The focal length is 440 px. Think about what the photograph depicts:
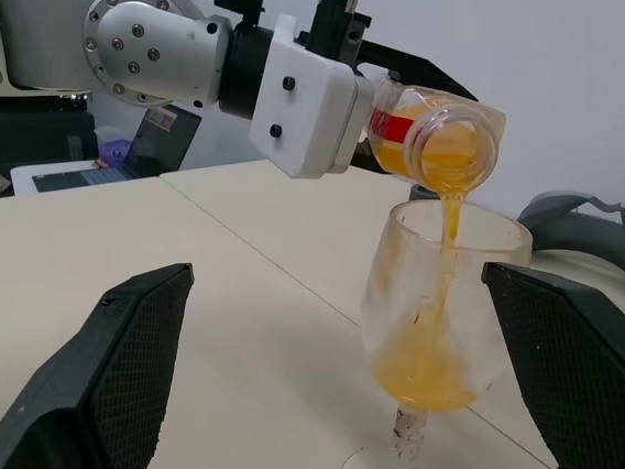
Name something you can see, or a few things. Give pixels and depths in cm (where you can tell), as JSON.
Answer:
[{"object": "bottle", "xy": [421, 138], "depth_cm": 16.9}, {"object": "drink", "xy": [426, 373]}]

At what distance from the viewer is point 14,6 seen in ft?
0.613

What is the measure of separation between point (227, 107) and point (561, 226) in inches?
18.00

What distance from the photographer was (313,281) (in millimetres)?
463

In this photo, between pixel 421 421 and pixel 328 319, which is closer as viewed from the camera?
pixel 421 421

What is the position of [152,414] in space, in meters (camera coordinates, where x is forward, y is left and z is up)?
(0.074, 0.028, -0.031)

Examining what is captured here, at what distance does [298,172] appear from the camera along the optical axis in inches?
7.06

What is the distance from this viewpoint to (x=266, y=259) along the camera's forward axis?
49.7 cm

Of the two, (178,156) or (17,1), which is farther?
(178,156)

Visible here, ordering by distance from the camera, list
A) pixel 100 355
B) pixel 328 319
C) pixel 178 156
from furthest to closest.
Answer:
pixel 178 156, pixel 328 319, pixel 100 355

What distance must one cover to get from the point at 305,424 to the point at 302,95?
0.724 ft

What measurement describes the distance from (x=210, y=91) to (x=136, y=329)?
17.1 cm

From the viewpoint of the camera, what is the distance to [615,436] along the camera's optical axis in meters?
0.063

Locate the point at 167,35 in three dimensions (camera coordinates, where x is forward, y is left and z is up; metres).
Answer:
(0.200, 0.067, 0.093)

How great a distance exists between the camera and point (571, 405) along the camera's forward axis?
73 mm

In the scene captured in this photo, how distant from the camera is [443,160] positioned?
0.558ft

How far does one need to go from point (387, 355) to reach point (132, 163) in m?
0.993

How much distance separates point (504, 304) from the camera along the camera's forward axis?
0.319 ft
